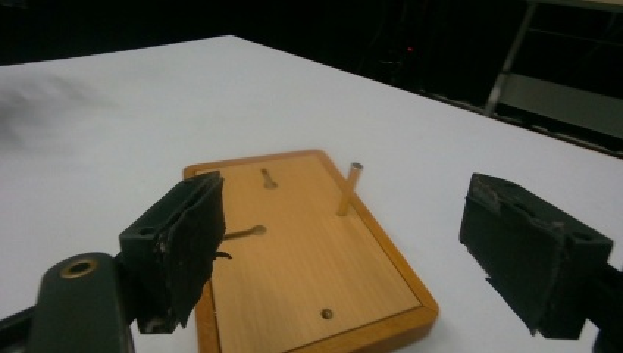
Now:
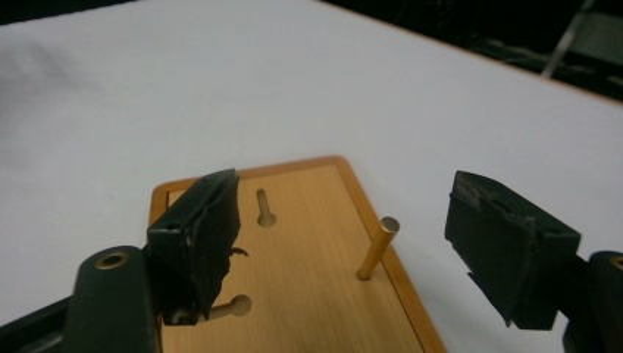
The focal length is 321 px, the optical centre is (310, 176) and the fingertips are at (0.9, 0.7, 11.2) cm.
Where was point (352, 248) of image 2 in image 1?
[332, 199]
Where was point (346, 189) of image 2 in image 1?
[325, 167]
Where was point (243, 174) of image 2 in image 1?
[249, 160]
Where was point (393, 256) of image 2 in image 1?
[359, 202]
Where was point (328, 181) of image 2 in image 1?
[312, 164]
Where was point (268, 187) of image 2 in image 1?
[269, 167]
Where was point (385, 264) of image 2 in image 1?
[355, 206]
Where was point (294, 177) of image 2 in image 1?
[287, 162]
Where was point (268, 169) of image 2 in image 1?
[266, 157]
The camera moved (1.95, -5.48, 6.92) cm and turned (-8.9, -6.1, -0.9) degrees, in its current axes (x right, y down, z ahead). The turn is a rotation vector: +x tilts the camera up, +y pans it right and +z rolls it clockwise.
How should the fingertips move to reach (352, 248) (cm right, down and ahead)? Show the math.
In image 1: (332, 199)
Lens distortion: small
Without the rotation = (332, 199) rotated by (8.9, 6.1, 0.9) degrees = (367, 150)
Shift in y = 150 - 248 = -98 px
Pixels from centre = 150 - 176 = -26 px
Depth = (focal length × move down - pixels from centre × move ahead) / shift = (321 × (-5.48) - (-26) × 6.92) / (-98) = (-1759.08 - (-179.92)) / (-98) = -1579.16 / (-98) = 16.1 cm
Right of the camera = (x - centre x) × depth / focal length = (352 - 310) × 16.1 / 321 = 2.1 cm
Down from the camera = (y - centre y) × depth / focal length = (248 - 176) × 16.1 / 321 = 3.6 cm
From the fingertips = (right, down, depth) - fingertips = (2.1, 3.6, 16.1) - (0.9, 0.7, 11.2) = (1.2, 2.9, 4.9) cm
Would closing now pinch that exact spot? no
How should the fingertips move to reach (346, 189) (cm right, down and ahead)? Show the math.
In image 1: (325, 167)
Lens distortion: small
Without the rotation = (325, 167) rotated by (8.9, 6.1, 0.9) degrees = (361, 117)
Shift in y = 117 - 189 = -72 px
Pixels from centre = 117 - 176 = -59 px
Depth = (focal length × move down - pixels from centre × move ahead) / shift = (321 × (-5.48) - (-59) × 6.92) / (-72) = (-1759.08 - (-408.28)) / (-72) = -1350.8 / (-72) = 18.8 cm
Right of the camera = (x - centre x) × depth / focal length = (346 - 310) × 18.8 / 321 = 2.1 cm
Down from the camera = (y - centre y) × depth / focal length = (189 - 176) × 18.8 / 321 = 0.8 cm
From the fingertips = (right, down, depth) - fingertips = (2.1, 0.8, 18.8) - (0.9, 0.7, 11.2) = (1.2, 0.1, 7.6) cm
Would closing now pinch that exact spot? no
